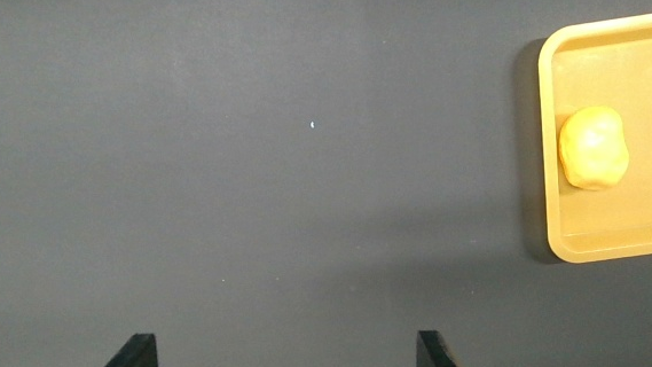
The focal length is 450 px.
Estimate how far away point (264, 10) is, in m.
0.492
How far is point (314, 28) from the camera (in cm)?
49.4
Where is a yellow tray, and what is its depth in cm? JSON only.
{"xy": [619, 64], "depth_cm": 49.0}
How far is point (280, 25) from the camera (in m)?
0.494
